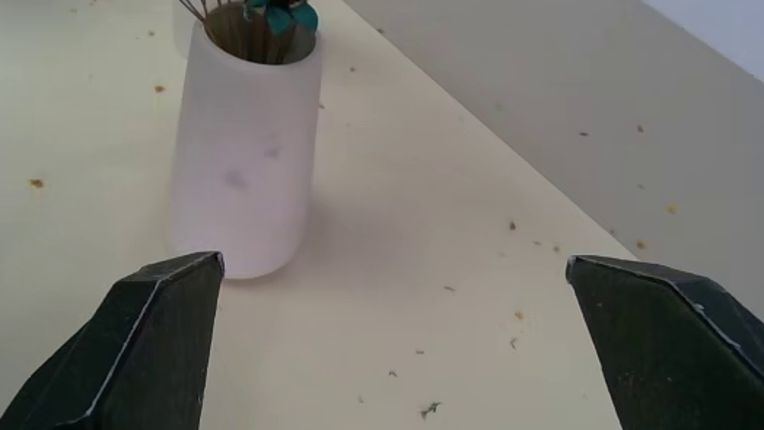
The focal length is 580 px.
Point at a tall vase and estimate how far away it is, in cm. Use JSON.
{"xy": [248, 118], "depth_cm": 24.6}
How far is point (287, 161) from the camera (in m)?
0.270
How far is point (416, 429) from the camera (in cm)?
29.7
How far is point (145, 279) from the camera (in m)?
0.078
